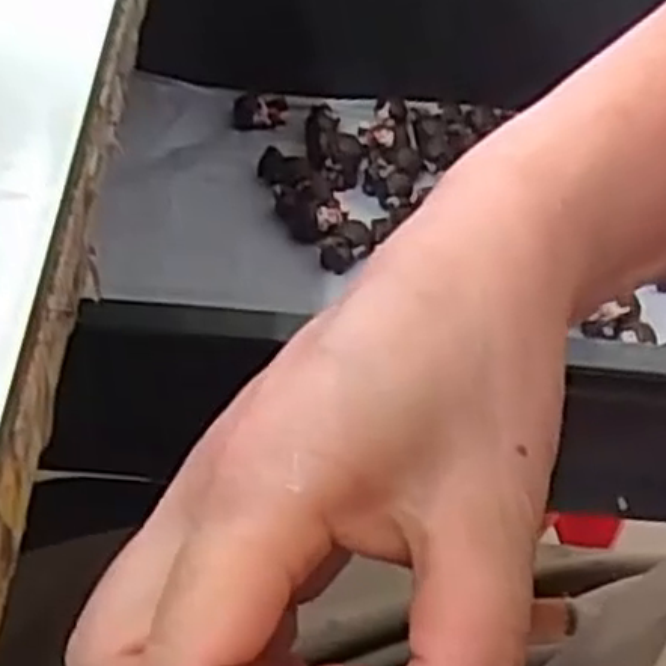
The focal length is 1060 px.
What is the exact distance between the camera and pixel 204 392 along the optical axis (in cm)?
50.9

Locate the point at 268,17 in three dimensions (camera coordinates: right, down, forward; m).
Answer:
(-0.050, -0.234, 0.828)

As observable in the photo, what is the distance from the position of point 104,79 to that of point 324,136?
0.475 meters

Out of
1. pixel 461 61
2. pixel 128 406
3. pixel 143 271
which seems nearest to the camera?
pixel 128 406

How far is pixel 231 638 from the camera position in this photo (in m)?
0.175

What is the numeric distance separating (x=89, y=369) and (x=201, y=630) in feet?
1.091

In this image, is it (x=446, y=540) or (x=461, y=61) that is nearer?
(x=446, y=540)

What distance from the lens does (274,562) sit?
7.10 inches

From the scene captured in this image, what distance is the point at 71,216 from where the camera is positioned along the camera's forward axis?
0.821ft

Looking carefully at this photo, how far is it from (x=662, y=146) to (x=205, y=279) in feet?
1.472

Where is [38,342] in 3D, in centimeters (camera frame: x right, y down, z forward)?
(-6.2, 0.2, 22.0)

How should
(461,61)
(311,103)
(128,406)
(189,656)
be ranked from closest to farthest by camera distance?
(189,656) → (128,406) → (311,103) → (461,61)

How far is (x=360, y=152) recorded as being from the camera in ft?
2.489

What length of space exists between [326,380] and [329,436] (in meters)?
0.012

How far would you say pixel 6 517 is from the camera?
19.0 cm

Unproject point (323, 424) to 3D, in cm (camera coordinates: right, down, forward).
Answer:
(-0.2, 1.6, 18.8)

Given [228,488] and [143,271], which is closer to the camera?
[228,488]

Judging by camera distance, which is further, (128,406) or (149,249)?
(149,249)

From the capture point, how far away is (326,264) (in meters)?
0.698

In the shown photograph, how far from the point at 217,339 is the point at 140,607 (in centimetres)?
29.6

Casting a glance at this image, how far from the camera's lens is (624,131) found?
0.240 meters

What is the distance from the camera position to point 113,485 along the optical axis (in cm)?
54.0

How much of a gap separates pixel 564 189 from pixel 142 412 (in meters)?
0.328
